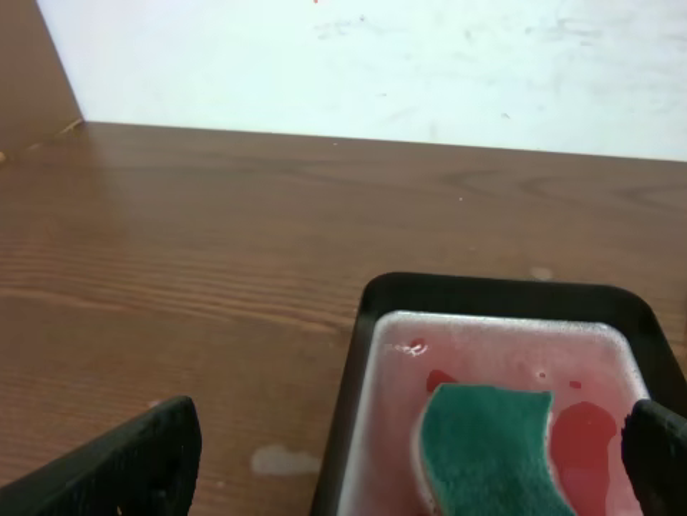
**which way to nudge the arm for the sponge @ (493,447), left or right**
right

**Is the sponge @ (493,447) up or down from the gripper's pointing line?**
down

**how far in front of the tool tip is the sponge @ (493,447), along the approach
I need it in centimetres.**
9.5

